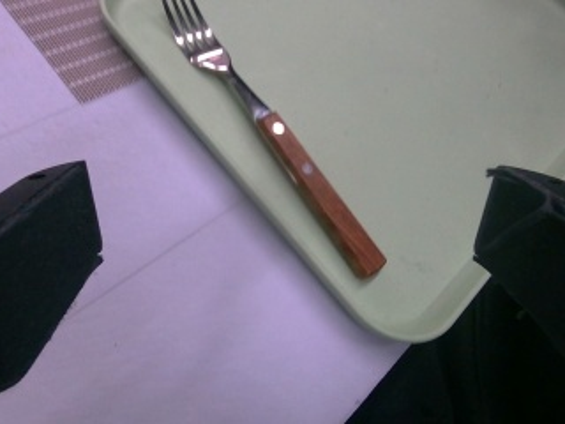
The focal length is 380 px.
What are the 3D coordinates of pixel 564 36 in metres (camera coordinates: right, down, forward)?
(0.246, -0.154, 0.348)

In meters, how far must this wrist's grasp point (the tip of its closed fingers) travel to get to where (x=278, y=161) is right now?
0.10

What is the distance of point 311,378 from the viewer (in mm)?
169

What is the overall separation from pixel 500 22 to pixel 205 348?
0.35 metres

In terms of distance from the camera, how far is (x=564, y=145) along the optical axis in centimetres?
28.3

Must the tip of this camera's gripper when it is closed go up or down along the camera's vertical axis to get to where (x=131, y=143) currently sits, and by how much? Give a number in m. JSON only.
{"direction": "up", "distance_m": 0.030}

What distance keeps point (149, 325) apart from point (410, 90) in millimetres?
219

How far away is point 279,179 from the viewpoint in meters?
0.20

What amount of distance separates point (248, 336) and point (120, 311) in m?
0.06

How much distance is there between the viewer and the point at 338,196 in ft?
0.67

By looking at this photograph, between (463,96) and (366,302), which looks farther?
(463,96)

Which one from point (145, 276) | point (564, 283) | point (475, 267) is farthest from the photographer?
point (475, 267)

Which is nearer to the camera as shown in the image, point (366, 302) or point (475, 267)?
point (366, 302)

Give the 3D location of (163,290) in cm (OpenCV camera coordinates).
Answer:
(-5.3, 3.5, 16.7)

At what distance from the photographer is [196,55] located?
0.22 meters

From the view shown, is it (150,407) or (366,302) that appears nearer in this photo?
(150,407)

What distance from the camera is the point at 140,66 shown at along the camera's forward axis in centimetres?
20.8

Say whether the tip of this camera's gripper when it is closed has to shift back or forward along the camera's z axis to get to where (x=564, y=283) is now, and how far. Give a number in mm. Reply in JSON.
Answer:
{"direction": "back", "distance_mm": 37}

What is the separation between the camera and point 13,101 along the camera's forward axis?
0.18 m

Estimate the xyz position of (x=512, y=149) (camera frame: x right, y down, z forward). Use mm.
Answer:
(156, -42, 267)

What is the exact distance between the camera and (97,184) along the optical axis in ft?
0.58

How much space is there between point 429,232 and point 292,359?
0.11 m

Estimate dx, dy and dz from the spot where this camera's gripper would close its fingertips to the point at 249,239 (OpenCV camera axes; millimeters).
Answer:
(-15, 18, 81)

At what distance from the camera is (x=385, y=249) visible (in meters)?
0.20

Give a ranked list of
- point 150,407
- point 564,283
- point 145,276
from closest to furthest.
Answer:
point 564,283, point 150,407, point 145,276

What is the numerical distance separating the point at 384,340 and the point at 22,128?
20.4 centimetres

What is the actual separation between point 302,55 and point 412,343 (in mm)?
183
